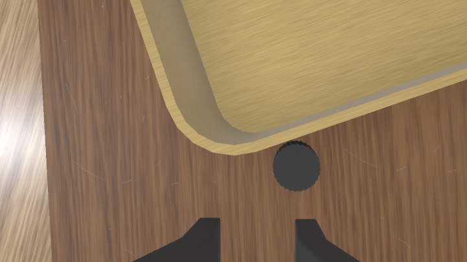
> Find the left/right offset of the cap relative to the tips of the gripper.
right 1.9 cm
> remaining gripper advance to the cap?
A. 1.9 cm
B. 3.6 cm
B
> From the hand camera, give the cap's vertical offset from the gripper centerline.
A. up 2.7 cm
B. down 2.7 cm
A
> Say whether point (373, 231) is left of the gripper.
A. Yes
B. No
B
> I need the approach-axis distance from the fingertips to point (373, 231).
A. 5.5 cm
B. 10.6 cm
A
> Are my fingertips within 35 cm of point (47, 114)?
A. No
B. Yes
B
